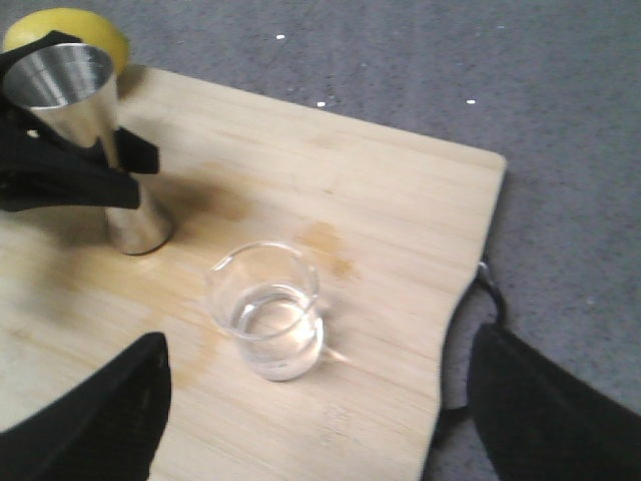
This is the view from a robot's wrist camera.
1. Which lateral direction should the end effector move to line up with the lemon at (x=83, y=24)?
left
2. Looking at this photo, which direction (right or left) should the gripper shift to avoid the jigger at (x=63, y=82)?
right
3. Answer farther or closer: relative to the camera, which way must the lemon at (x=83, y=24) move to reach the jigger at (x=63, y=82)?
closer
